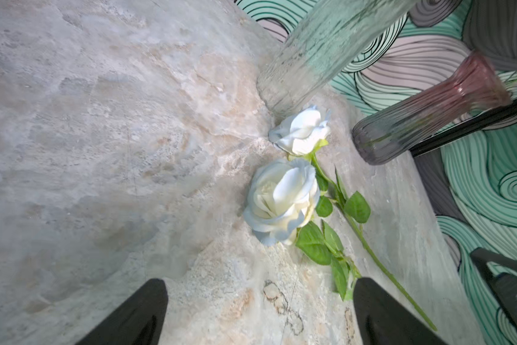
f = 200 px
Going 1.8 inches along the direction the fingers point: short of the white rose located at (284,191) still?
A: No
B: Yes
B

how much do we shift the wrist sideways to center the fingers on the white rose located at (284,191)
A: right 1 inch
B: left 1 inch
A

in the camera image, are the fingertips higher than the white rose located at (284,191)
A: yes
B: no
B

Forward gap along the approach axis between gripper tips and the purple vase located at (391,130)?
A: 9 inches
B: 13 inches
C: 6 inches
B

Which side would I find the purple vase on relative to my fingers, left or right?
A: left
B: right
B

